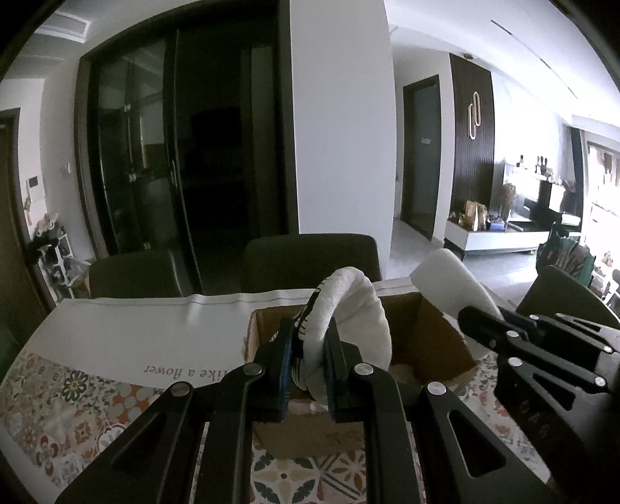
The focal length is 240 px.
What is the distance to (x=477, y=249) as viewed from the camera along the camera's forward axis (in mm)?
2031

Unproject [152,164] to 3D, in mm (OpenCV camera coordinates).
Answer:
(-1004, -643, 1211)

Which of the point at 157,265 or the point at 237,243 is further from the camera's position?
the point at 237,243

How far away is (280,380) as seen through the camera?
77 millimetres

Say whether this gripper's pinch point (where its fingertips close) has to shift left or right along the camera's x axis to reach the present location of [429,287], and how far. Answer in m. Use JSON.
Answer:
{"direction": "right", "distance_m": 0.083}

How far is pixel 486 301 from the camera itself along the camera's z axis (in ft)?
0.383

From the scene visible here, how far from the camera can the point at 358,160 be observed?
1.250 meters

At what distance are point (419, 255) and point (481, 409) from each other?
7.893ft

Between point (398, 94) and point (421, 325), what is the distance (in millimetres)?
3719

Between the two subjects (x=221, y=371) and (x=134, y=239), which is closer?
(x=221, y=371)

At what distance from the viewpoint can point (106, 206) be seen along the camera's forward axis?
125.1cm

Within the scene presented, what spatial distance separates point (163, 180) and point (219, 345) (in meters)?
1.326

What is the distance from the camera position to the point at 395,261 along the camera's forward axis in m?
2.320

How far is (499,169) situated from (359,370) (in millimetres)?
3274

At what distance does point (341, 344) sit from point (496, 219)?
119.30 inches

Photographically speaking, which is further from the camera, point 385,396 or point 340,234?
point 340,234

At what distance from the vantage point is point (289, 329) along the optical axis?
10.7cm

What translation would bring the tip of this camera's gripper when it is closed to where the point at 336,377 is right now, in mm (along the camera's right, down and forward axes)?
(11, 6, -52)

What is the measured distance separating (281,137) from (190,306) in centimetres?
103.6

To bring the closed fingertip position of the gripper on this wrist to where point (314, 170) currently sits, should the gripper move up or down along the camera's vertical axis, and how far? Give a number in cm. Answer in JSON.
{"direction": "up", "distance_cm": 55.3}

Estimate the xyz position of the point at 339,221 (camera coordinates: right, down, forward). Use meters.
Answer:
(0.192, -0.250, 1.406)

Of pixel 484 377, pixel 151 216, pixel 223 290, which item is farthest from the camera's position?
pixel 223 290

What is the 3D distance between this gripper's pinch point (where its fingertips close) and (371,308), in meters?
0.058

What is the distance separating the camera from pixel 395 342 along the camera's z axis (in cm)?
34.1

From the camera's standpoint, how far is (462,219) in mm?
2059

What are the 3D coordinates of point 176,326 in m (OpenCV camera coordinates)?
(-0.304, 0.145, 0.479)

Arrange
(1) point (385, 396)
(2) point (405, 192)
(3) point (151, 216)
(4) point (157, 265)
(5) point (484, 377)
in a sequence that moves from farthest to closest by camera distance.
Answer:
(2) point (405, 192) → (3) point (151, 216) → (4) point (157, 265) → (5) point (484, 377) → (1) point (385, 396)
